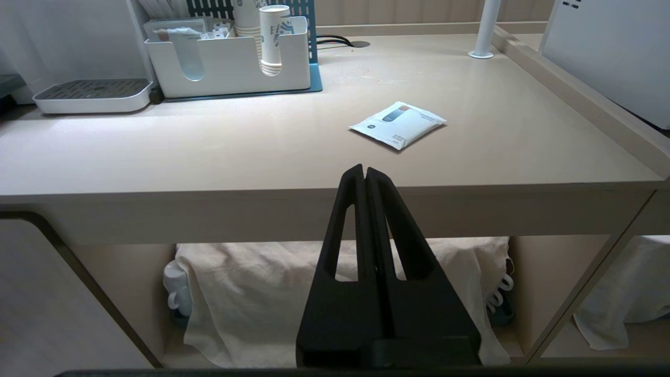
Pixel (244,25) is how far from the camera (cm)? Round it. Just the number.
63

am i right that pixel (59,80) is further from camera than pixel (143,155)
yes

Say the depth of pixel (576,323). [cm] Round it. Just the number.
79

